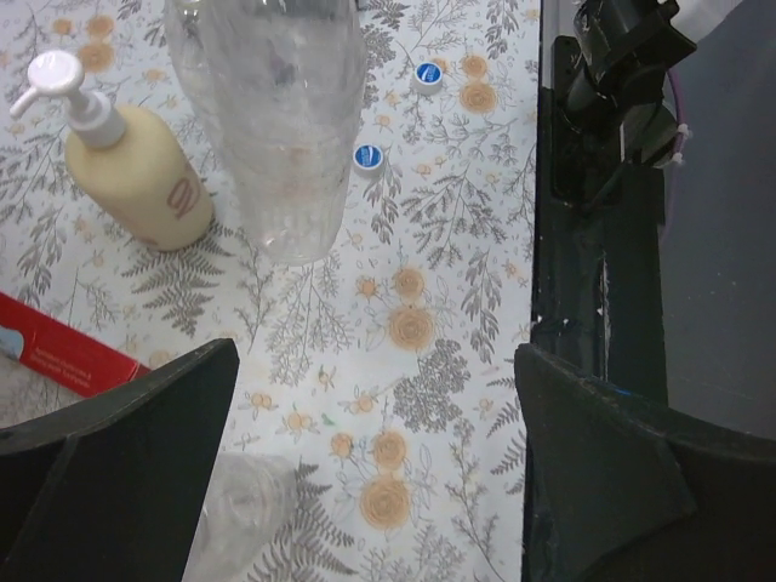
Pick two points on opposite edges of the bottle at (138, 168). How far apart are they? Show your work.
Physical size ≈ 17.9 cm
Edge pixels: (28, 70), (205, 229)
Size in the image = sqrt((205 - 28)^2 + (229 - 70)^2) = 238 px
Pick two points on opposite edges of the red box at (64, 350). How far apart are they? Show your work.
Physical size ≈ 3.8 cm
Edge pixels: (51, 377), (75, 330)
Size in the image = sqrt((75 - 51)^2 + (377 - 330)^2) = 53 px
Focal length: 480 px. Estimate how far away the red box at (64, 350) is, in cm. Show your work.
Distance from the camera = focal length * physical size / size in the image = 480 * 3.8 / 53 = 34.4 cm
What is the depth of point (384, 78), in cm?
50.2
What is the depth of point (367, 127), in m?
0.483
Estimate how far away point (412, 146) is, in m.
0.480
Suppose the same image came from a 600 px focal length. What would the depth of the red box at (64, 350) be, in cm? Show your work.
Distance from the camera = focal length * physical size / size in the image = 600 * 3.8 / 53 = 43.0 cm
